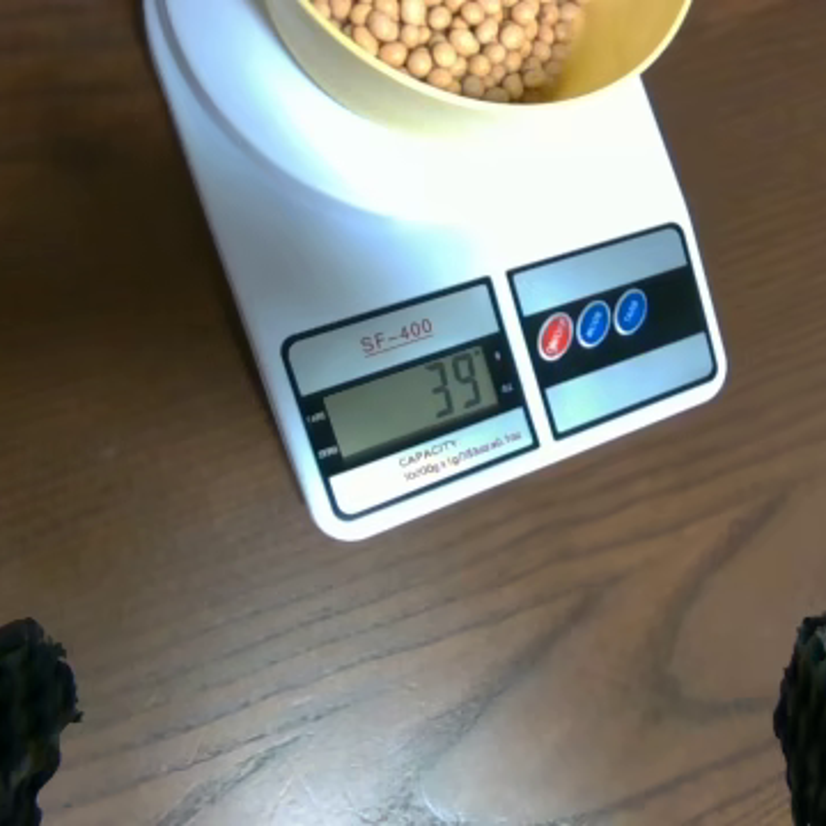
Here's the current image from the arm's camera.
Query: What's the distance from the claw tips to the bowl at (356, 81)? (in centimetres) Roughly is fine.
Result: The bowl at (356, 81) is located 13 centimetres from the end effector's fingertips.
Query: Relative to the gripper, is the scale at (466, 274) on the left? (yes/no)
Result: No
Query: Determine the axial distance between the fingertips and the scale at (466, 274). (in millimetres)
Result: Only counting the approach direction, the scale at (466, 274) is forward of the fingertip plane by 150 millimetres.
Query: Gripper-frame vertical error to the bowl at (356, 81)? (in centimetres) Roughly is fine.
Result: The gripper's vertical error to the bowl at (356, 81), expressed in its own frame, is 7 centimetres up.
